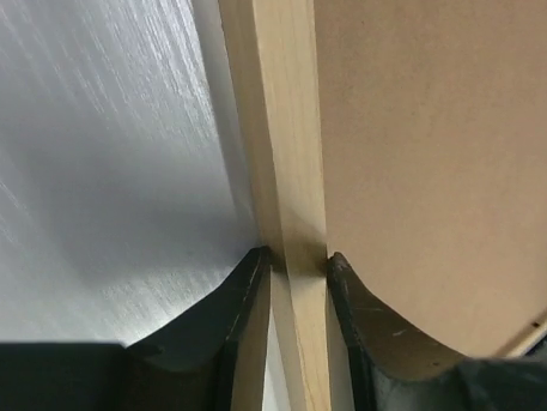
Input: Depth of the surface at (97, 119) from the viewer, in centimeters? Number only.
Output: 10.2
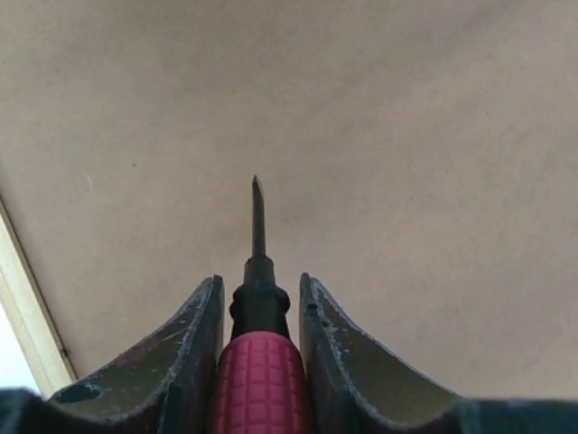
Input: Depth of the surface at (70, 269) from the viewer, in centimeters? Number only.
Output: 24.1
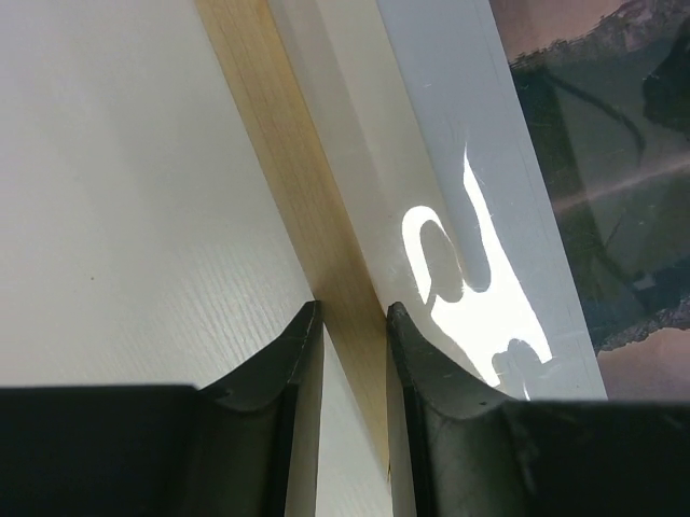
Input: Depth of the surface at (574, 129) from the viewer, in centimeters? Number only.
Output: 15.2
